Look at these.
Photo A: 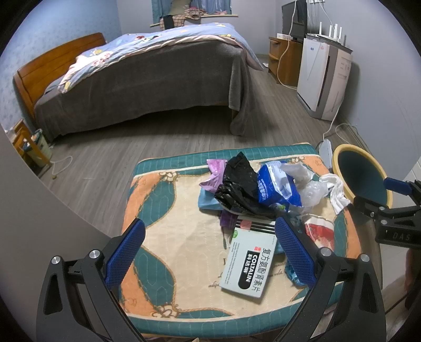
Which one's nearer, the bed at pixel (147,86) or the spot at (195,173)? the spot at (195,173)
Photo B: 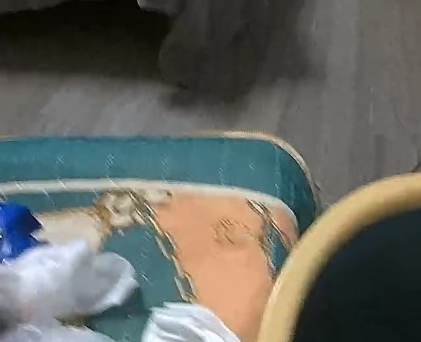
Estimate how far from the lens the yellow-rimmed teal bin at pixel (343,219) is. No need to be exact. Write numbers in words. twenty-one centimetres
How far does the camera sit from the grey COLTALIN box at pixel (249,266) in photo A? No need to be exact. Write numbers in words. twenty-one centimetres
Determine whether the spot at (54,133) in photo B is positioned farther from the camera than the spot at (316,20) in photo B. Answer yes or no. no
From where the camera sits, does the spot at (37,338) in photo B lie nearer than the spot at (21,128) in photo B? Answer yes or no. yes
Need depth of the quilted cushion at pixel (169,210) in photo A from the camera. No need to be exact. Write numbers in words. thirty-three centimetres
